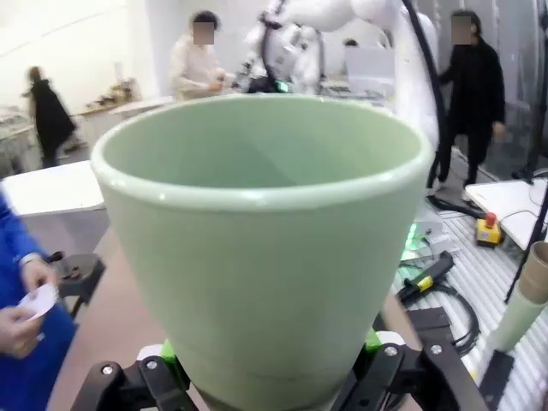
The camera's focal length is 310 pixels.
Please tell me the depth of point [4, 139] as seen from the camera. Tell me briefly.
301 centimeters.
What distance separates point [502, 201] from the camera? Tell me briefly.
Estimated at 89 centimeters.
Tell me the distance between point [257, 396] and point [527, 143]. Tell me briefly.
Roughly 302 centimeters.
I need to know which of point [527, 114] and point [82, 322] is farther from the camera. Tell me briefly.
That's point [527, 114].
